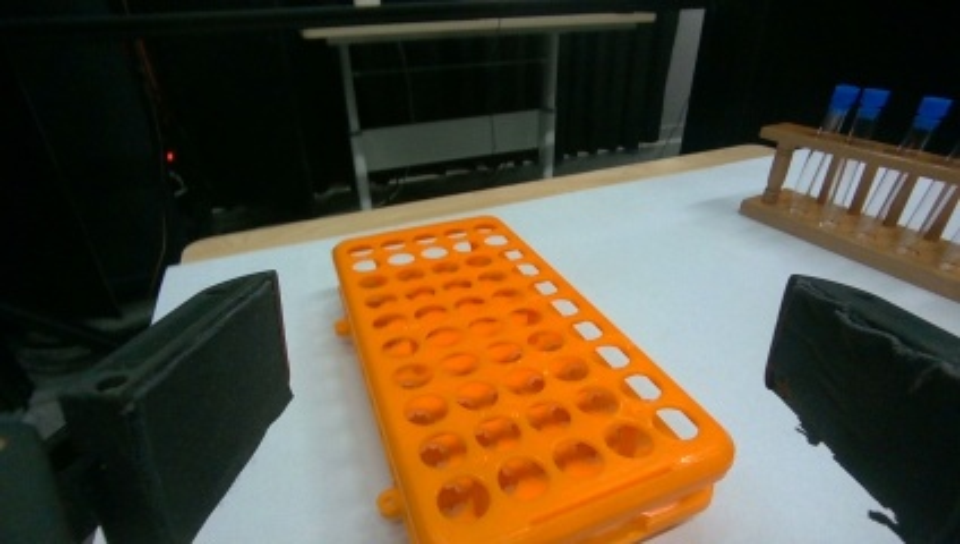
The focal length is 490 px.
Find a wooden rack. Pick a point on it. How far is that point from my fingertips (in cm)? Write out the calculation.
Where the fingertips would meet: at (522, 305), depth ≈ 11.4 cm
Wooden rack: at (909, 252), depth ≈ 38.3 cm
Forward = object depth − fingertip depth = 38.3 − 11.4 = 26.9 cm
Right of the fingertips ≈ 32.7 cm
Down from the fingertips ≈ -2.3 cm
Straight-line distance = √(forward² + right² + down²) = √(26.9² + 32.7² + (-2.3)²) = 42.4 cm
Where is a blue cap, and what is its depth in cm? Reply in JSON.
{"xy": [933, 105], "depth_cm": 34.7}
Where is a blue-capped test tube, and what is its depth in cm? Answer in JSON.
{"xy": [845, 91], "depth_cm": 38.8}
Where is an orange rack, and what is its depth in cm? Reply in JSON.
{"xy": [551, 445], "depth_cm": 18.8}
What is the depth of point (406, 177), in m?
2.320
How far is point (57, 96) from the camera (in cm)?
110.7
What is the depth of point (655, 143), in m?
2.792
